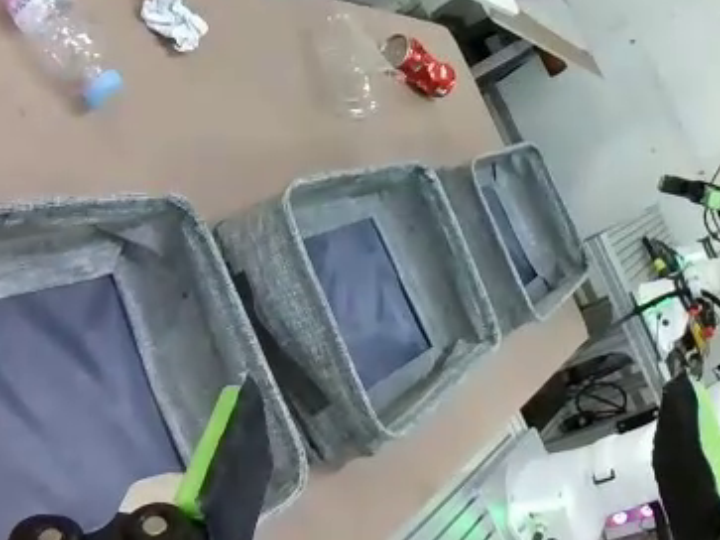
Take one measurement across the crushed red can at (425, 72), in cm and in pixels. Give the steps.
Actual size: about 11.6 cm
Edge pixels: (385, 42), (449, 90)
Size in the image = sqrt((449 - 385)^2 + (90 - 42)^2) = 80 px
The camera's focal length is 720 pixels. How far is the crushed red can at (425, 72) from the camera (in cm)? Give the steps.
Depth = focal length * actual size / size in the image = 720 * 11.6 / 80 = 104.4 cm
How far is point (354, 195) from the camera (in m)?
0.755
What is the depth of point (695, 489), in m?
0.113
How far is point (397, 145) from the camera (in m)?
0.918
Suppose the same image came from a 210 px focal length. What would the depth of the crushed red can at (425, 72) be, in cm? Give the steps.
Depth = focal length * actual size / size in the image = 210 * 11.6 / 80 = 30.4 cm
